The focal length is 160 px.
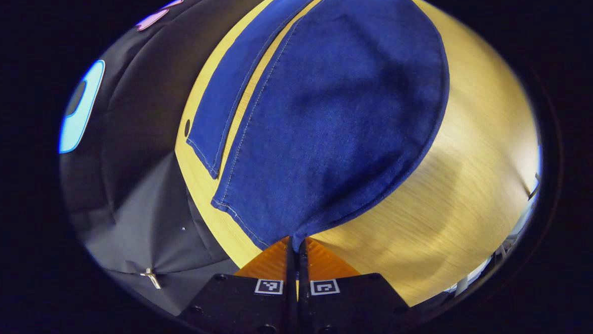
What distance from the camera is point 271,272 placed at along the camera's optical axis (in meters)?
0.076

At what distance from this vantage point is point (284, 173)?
5.91 inches

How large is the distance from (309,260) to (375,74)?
0.157 m

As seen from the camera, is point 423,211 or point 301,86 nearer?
point 423,211

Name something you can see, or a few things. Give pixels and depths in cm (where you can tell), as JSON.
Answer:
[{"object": "black booth wall", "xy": [139, 182]}, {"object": "jeans", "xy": [330, 112], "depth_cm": 11.7}, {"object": "light wooden tabletop", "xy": [461, 182]}]

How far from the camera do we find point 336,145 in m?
0.115

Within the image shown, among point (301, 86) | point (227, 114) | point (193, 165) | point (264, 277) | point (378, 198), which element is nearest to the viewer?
point (264, 277)

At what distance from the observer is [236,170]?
20.3 centimetres

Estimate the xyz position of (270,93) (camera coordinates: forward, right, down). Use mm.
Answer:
(161, -29, -93)

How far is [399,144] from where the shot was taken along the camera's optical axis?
0.086m

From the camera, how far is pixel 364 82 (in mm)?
96

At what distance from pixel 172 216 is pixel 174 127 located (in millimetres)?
372

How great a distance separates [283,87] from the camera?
149 millimetres

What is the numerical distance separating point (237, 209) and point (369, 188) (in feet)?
0.575

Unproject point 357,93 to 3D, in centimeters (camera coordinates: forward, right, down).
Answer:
(10.1, 4.5, -6.1)

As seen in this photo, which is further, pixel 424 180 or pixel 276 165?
pixel 276 165

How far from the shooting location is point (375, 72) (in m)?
0.089

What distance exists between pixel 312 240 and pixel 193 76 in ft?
2.033
